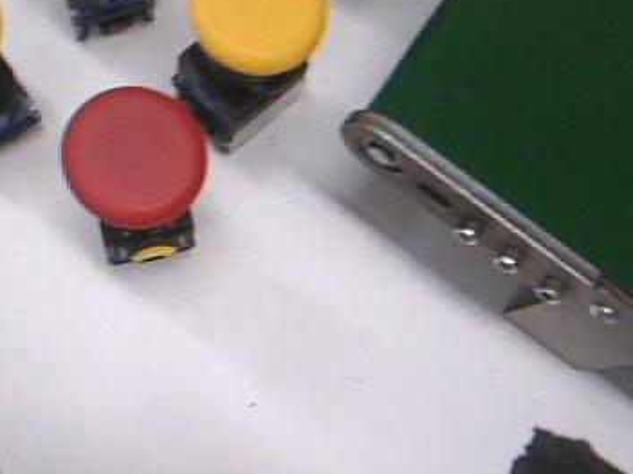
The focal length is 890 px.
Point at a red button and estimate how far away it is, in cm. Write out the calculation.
Pixel: (132, 143)
Edge pixels: (62, 157), (206, 157)
Span in pixels = 206 - 62 = 144 px
Real span ≈ 3.7 cm
Depth = focal length × real span / span in pixels = 890 × 3.7 / 144 = 22.9 cm
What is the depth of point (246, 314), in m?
0.306
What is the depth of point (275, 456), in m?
0.301
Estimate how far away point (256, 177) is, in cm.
31.3
